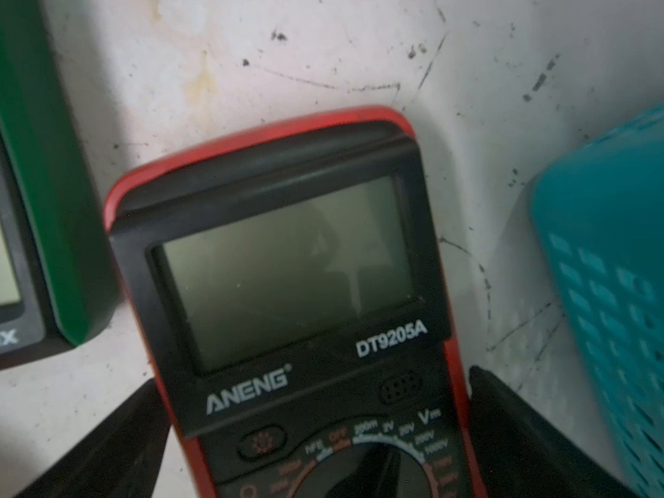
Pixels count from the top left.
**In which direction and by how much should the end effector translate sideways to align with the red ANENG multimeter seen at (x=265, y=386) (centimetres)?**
1.3 centimetres left, more or less.

